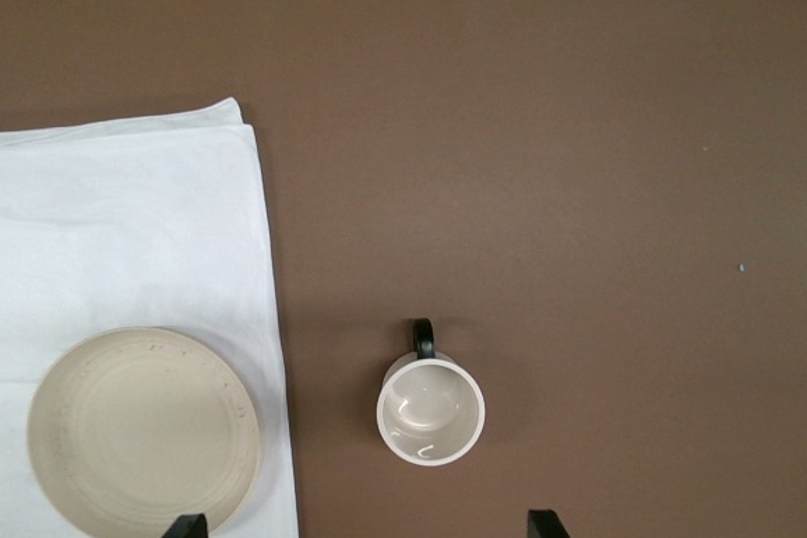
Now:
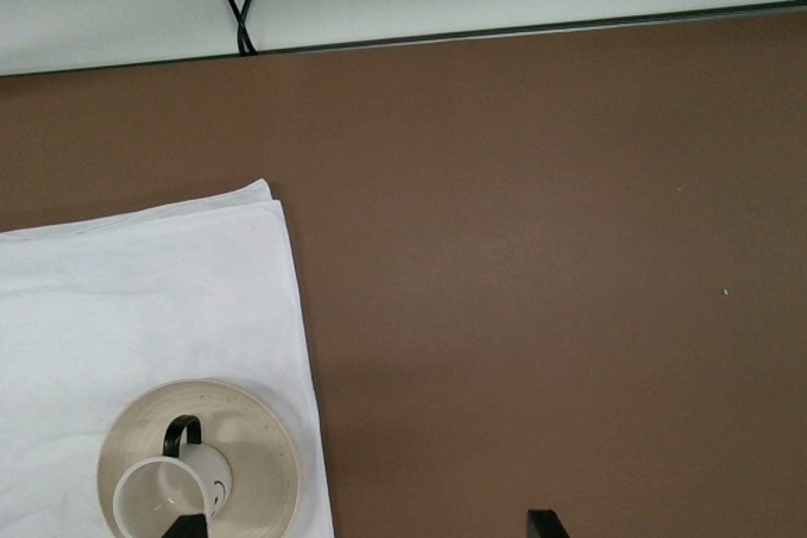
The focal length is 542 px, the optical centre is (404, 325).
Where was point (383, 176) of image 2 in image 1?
[373, 106]
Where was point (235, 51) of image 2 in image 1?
out of view
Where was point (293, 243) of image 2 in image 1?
[265, 177]
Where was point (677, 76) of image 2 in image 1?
[718, 14]
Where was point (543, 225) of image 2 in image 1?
[551, 177]
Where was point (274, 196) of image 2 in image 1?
[245, 119]
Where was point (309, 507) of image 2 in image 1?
[270, 475]
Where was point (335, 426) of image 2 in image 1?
[303, 388]
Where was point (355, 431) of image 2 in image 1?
[325, 394]
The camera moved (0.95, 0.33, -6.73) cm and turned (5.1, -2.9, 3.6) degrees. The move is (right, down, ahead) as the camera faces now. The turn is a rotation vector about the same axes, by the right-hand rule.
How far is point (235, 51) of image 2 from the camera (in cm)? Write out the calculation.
Same point in image 1: out of view, so can't triangulate
Depth ≈ 61.4 cm
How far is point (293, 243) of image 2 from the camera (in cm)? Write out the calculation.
Same point in image 1: (265, 177)
Lens distortion: small
With the camera's turn undone = (265, 177) rotated by (-5.1, 2.9, -3.6) degrees = (289, 237)
Parallax in y = 237 − 243 = -6 px, too small to triangulate
Depth ≈ 61.2 cm
